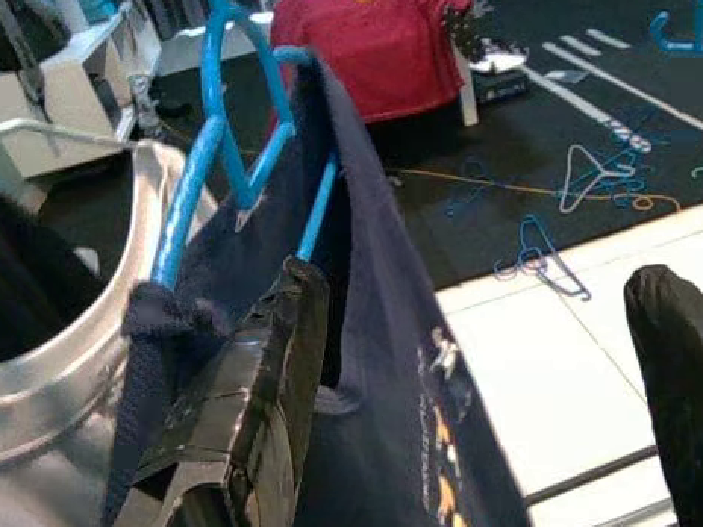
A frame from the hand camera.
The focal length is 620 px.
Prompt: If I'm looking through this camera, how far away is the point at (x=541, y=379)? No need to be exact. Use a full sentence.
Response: Measured from the camera, the point at (x=541, y=379) is 106 cm away.

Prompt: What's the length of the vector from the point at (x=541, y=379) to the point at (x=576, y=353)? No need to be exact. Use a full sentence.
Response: Going straight from the point at (x=541, y=379) to the point at (x=576, y=353) covers 8 cm.

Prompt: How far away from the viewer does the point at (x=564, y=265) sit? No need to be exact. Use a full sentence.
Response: Relative to the camera, the point at (x=564, y=265) sits at a depth of 126 cm.

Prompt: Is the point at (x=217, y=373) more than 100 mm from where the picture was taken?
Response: no

